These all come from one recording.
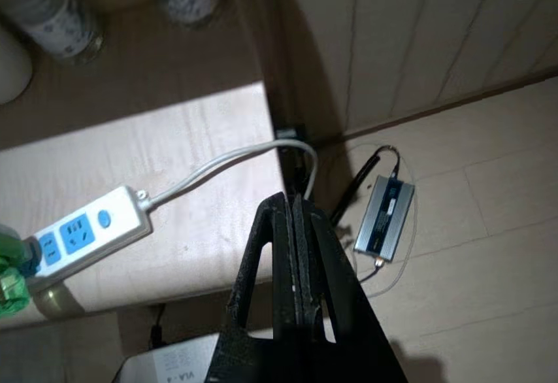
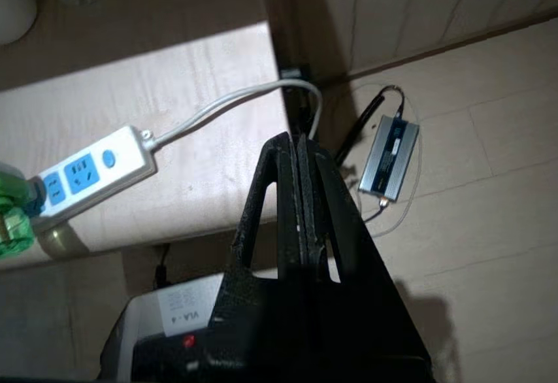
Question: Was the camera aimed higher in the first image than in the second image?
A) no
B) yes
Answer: B

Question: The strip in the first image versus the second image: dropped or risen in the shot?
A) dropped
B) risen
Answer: A

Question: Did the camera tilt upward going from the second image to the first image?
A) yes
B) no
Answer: A

